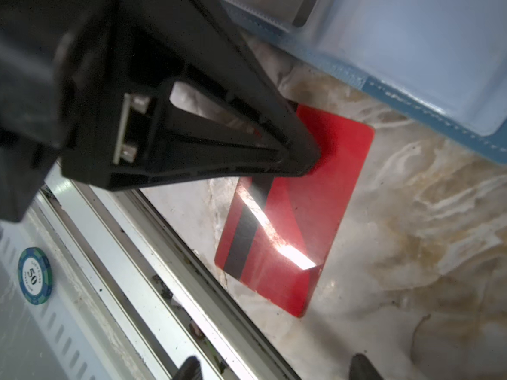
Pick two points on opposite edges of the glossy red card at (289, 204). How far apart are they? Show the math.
Physical size ≈ 5.3 cm
Opposite edges: (238, 184), (339, 224)
Size in the image = √((339 - 238)² + (224 - 184)²) = 109 px
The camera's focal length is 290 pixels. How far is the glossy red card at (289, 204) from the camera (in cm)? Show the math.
Distance from the camera = focal length × physical size / size in the image = 290 × 5.3 / 109 = 14.1 cm
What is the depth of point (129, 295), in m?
0.181
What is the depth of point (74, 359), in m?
0.203
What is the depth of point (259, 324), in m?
0.142
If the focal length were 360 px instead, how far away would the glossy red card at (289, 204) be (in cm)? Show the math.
Distance from the camera = focal length × physical size / size in the image = 360 × 5.3 / 109 = 17.5 cm
